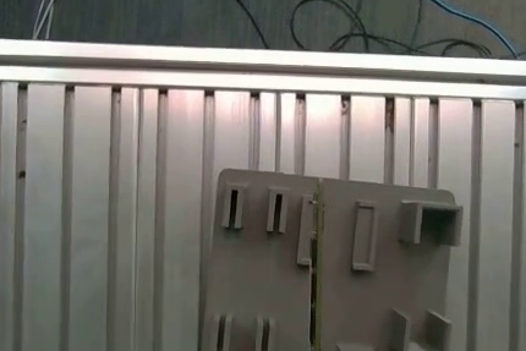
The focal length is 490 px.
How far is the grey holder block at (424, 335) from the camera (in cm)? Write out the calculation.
Physical size ≈ 4.6 cm
Edge pixels: (392, 335), (449, 335)
Size in the image = 449 - 392 = 57 px
Distance = focal length * physical size / size in the image = 490 * 4.6 / 57 = 39.5 cm
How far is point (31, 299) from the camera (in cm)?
41.0
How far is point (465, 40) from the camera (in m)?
1.289
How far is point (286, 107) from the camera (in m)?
0.423
